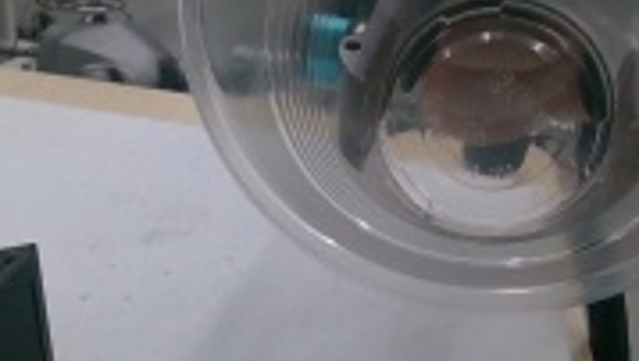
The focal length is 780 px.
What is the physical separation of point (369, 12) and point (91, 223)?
29.6cm

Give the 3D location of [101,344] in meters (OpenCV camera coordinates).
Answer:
(-0.092, 0.070, 0.328)

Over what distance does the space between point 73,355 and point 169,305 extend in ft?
0.178

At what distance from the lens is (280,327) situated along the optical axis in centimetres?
35.2

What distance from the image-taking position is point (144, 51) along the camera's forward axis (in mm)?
2183

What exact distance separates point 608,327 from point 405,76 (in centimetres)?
23.8

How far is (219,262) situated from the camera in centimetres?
40.1

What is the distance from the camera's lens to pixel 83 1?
3.182 metres

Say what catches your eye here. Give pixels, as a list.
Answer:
- cup (519, 55)

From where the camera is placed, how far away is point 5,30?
2.716 metres

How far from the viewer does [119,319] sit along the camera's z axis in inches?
13.65

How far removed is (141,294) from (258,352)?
0.069m

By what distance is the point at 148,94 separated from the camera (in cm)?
65.7

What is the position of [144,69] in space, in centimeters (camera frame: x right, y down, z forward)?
(-45.9, -28.6, 211.4)

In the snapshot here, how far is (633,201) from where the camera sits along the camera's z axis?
15.9 cm
